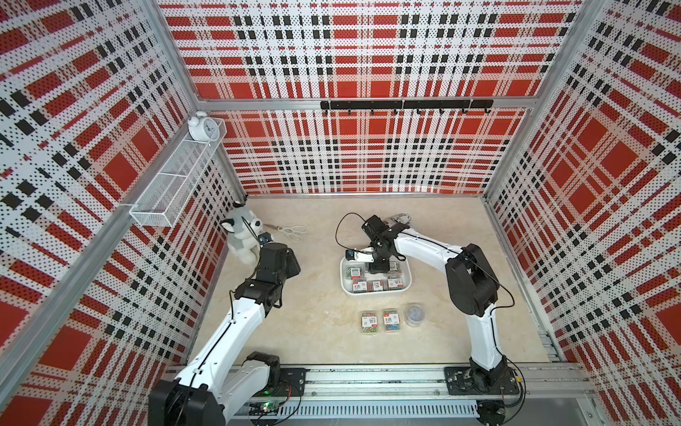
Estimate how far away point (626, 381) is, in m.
0.65
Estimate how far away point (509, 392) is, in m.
0.73
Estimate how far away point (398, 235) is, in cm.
69.4
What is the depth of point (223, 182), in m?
1.13
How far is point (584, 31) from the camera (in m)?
0.74
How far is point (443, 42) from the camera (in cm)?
78.7
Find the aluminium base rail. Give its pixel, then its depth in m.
(343, 380), 0.761 m
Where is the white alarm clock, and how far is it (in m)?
(200, 127), 0.810 m
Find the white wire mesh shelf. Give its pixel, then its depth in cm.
(161, 203), 69.6 cm
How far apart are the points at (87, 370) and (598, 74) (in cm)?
143.8
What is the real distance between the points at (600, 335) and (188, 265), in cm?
126.2
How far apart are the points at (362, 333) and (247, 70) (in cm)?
92.9
